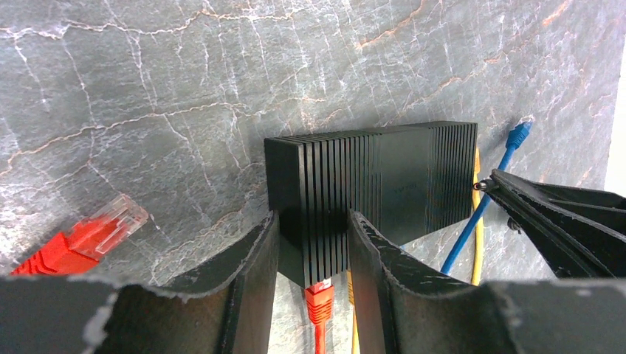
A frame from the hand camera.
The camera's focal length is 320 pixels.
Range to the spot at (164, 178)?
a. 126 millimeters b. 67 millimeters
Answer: a
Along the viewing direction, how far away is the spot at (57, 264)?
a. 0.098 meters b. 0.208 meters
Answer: a
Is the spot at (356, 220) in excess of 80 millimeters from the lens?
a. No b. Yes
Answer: b
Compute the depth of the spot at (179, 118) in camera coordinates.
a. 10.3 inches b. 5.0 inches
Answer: b
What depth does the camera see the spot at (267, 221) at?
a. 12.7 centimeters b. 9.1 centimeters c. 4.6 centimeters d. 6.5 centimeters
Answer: a
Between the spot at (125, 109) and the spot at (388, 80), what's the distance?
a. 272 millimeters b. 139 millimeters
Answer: b
